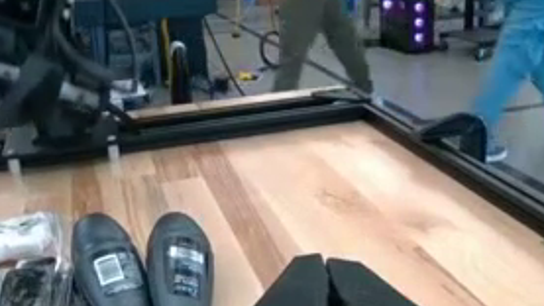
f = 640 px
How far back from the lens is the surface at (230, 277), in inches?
18.4
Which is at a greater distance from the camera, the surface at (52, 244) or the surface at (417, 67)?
surface at (417, 67)
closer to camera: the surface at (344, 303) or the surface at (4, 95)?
surface at (344, 303)
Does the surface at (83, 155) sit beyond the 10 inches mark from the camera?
yes
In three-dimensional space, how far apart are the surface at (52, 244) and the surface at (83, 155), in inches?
9.0
